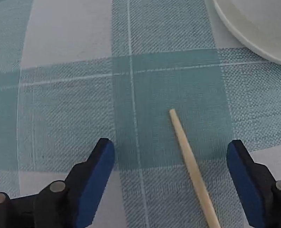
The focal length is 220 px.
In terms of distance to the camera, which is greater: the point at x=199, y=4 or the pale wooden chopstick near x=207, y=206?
the point at x=199, y=4
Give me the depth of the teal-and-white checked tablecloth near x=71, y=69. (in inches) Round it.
6 inches
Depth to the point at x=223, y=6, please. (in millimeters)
132 millimeters
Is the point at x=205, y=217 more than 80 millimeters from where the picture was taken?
yes
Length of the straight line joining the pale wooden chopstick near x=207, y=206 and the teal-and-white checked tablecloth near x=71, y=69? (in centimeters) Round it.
13 centimeters
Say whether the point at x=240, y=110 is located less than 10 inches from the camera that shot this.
yes
